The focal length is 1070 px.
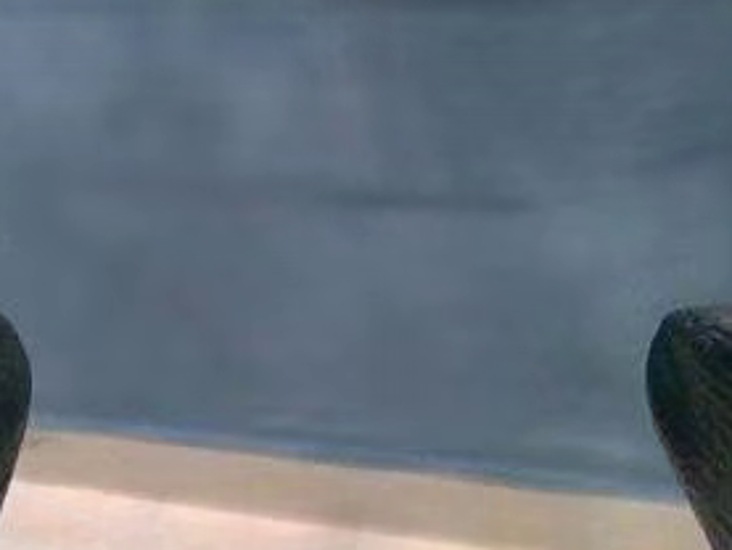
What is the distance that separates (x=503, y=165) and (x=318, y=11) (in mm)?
136

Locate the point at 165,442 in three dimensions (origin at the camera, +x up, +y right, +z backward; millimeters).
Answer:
(-142, -170, -899)

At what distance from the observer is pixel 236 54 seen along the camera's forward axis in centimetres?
59.3

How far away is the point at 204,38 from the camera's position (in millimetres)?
590

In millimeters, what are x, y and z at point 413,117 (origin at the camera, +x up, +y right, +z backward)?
(87, 25, -600)

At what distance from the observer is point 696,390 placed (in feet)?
0.323

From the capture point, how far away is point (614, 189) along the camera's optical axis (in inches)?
23.95

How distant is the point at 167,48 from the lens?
602mm

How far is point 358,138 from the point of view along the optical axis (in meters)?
0.621

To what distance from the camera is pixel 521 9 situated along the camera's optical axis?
1.750 ft

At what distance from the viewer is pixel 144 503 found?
949 millimetres

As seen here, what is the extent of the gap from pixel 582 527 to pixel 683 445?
78.3cm

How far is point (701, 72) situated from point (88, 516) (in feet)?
2.159

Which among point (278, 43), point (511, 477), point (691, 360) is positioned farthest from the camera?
point (511, 477)

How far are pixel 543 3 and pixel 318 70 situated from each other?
0.420 ft

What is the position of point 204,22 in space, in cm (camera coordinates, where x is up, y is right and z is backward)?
(13.8, -8.9, -58.1)

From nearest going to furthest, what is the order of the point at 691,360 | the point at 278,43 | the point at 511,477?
1. the point at 691,360
2. the point at 278,43
3. the point at 511,477

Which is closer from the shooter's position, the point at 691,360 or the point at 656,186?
the point at 691,360

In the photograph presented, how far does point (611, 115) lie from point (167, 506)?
1.841 feet

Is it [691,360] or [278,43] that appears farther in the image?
[278,43]

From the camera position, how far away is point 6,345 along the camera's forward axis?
10.0 centimetres

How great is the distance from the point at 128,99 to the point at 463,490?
0.412m
